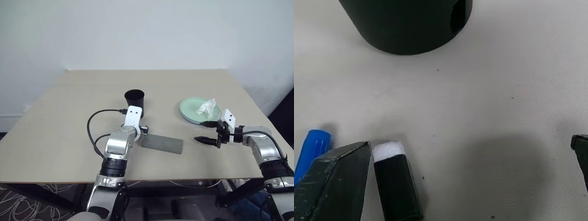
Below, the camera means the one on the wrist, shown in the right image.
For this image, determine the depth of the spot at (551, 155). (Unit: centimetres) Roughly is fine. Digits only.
11

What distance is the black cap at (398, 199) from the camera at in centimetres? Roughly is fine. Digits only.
10

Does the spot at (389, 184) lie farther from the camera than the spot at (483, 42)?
nope

